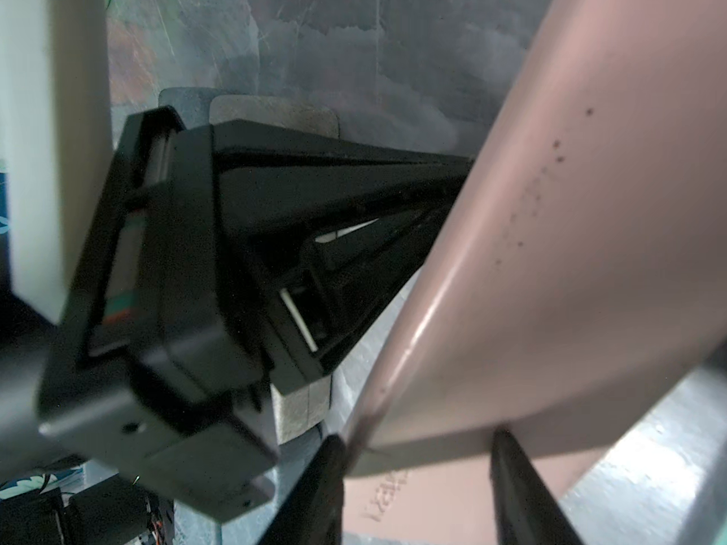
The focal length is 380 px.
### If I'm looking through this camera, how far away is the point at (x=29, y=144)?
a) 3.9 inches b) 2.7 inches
b

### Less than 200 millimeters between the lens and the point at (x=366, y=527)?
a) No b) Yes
b

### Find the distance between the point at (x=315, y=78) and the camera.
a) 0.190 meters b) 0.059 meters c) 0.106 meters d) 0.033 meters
a

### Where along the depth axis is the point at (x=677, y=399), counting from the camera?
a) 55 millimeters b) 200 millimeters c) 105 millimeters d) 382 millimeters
c

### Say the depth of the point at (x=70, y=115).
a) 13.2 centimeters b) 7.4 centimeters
b

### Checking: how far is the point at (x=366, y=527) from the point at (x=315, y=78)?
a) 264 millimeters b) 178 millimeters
b

